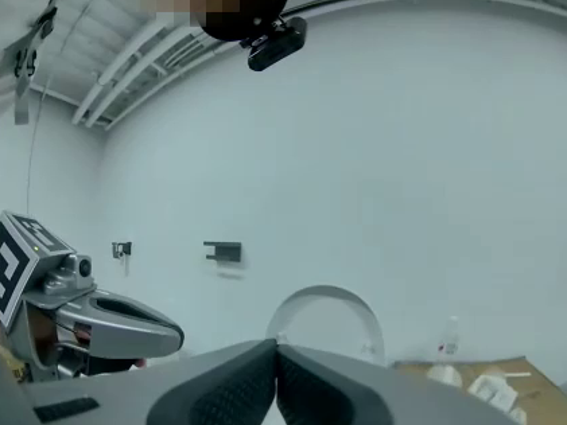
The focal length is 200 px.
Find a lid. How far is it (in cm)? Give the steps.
Position in the image: (327, 314)
Endpoints: (277, 307), (380, 330)
Size in pixels = sqrt((380 - 277)**2 + (330 - 307)**2) = 106 px
Real size ~ 29.8 cm
Depth = focal length * real size / size in pixels = 200 * 29.8 / 106 = 56.2 cm
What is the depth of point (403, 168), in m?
0.680
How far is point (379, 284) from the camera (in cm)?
70.0
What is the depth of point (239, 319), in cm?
95.5
